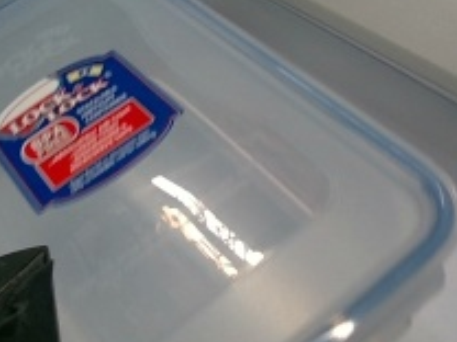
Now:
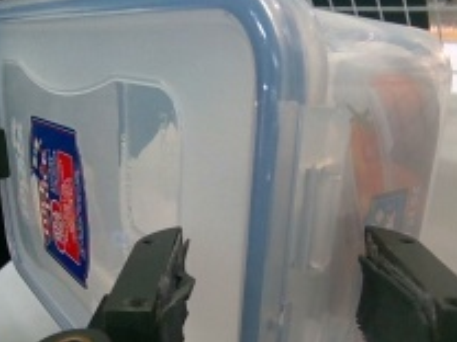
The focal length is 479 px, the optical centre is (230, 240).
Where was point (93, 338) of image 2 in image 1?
on the gripper
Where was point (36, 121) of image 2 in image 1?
moved
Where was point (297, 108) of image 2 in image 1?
moved
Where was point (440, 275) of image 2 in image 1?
on the gripper
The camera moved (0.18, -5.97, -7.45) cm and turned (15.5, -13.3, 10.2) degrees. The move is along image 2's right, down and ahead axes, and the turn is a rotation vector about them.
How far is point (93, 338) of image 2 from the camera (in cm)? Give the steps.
In image 1: it moves with the camera, so can't triangulate
Estimated depth ≈ 6.8 cm
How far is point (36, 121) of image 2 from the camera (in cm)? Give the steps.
In image 1: it moved, so can't triangulate
Estimated depth ≈ 20.1 cm
